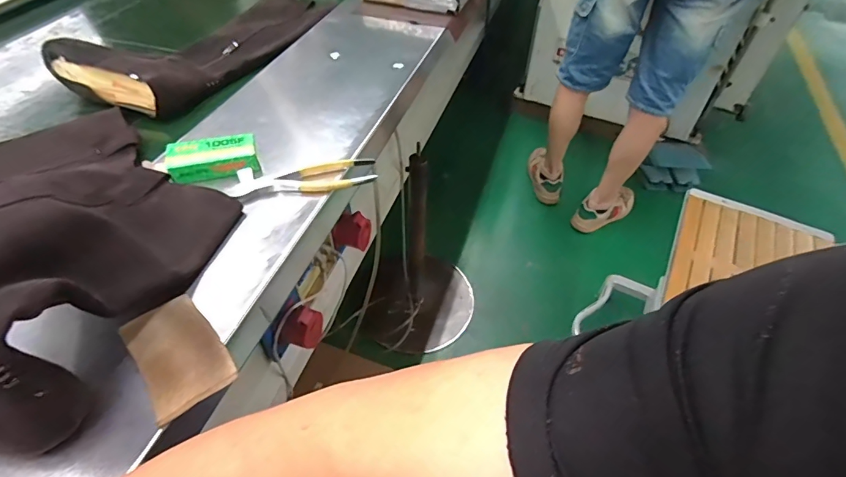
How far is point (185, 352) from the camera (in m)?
0.398
